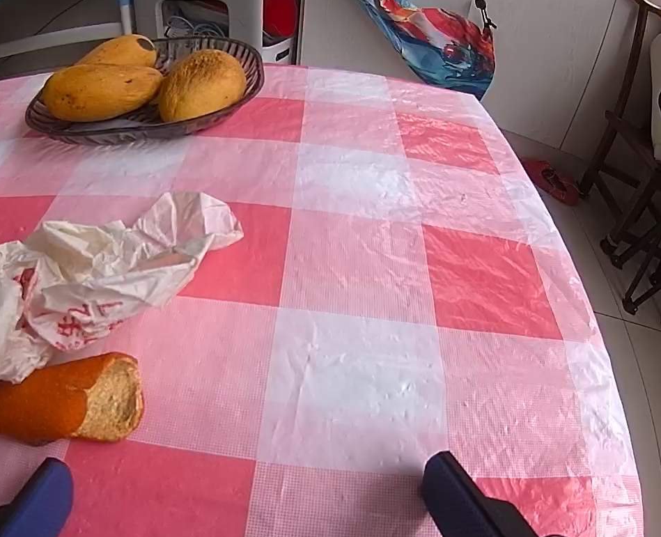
Q: Any bag in view?
A: Yes.
Q: Is the point at column 558, row 362 or is the point at column 358, row 420 the farther one from the camera?
A: The point at column 558, row 362.
Q: What's the z-distance of the point at column 516, row 469 from the camera?
A: ~11.5 centimetres.
